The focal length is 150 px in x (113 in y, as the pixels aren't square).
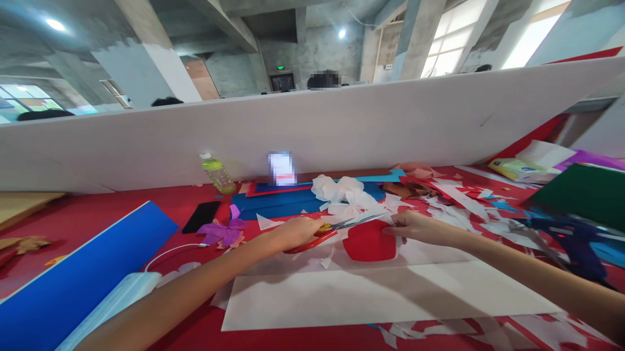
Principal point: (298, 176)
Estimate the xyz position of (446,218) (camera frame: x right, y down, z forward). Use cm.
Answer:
(38.4, 14.3, 39.7)

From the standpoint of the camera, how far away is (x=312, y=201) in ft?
1.635

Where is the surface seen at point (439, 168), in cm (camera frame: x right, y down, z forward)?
(56.2, -4.5, 60.6)

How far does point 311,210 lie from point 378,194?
228mm

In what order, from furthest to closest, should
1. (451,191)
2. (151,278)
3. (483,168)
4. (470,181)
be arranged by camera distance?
(483,168) > (470,181) > (451,191) > (151,278)

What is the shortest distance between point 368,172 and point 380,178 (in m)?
0.052

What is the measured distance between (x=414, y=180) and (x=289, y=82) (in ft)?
20.455

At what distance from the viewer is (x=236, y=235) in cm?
41.7

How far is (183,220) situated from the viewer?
498 millimetres

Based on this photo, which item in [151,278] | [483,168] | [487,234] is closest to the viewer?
[151,278]

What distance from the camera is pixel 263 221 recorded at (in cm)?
45.2

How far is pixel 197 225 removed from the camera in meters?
0.463

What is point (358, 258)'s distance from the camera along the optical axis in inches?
11.19

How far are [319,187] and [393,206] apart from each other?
22.7 centimetres

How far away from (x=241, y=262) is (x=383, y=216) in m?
0.253

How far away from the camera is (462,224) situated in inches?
14.85

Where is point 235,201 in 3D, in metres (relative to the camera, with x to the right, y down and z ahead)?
(-0.219, 0.112, 0.534)

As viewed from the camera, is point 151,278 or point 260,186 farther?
point 260,186

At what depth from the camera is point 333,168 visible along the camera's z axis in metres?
0.572

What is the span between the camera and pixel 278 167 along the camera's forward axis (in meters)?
0.553

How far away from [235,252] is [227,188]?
41.2 centimetres

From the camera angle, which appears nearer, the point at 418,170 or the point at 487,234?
the point at 487,234

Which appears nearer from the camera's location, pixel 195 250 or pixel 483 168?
pixel 195 250
